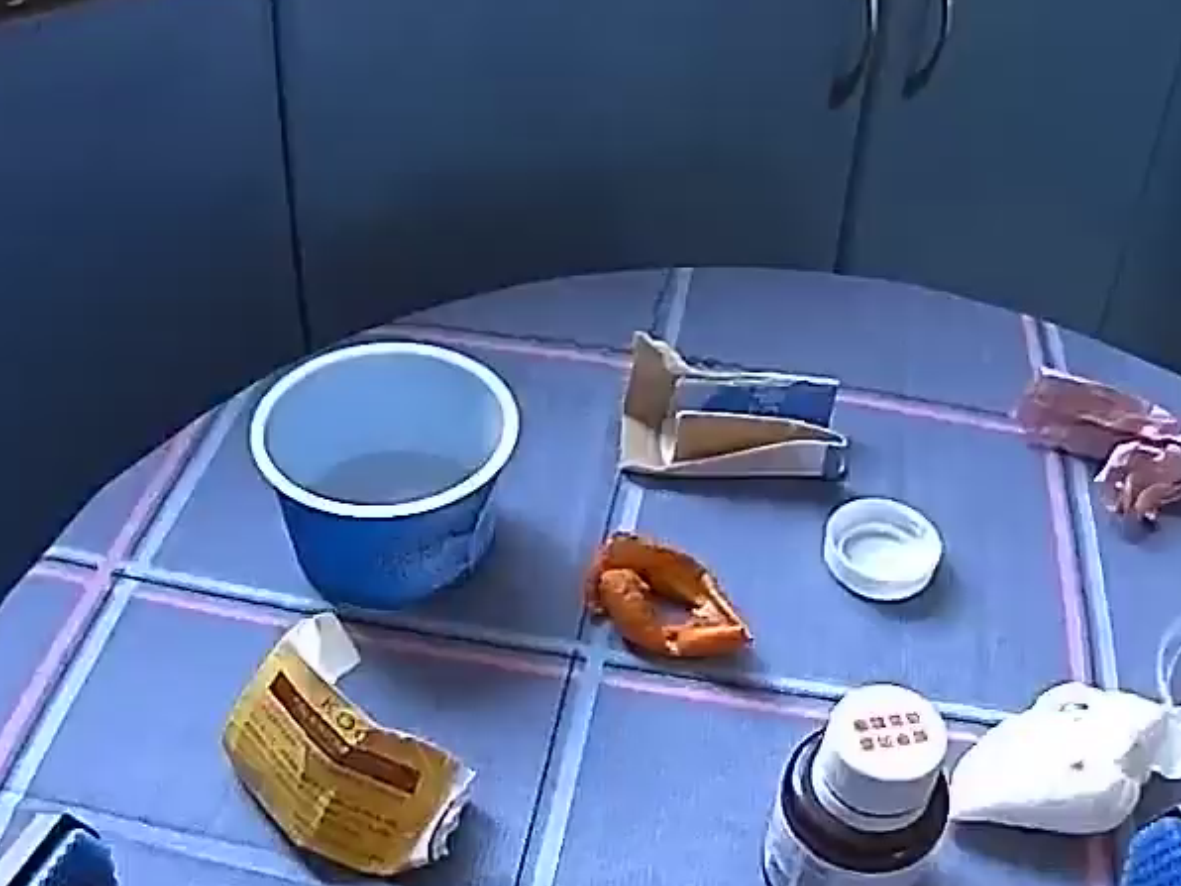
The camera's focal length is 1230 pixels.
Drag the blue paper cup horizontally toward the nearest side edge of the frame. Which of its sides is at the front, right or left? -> left
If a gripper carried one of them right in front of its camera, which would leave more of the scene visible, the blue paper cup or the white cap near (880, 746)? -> the white cap
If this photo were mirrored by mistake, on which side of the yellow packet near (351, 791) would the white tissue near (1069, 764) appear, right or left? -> left
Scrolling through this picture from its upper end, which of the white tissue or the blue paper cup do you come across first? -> the blue paper cup
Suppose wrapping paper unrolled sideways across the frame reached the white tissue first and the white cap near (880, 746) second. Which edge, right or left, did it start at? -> right
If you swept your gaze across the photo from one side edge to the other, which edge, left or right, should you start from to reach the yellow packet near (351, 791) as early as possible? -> left
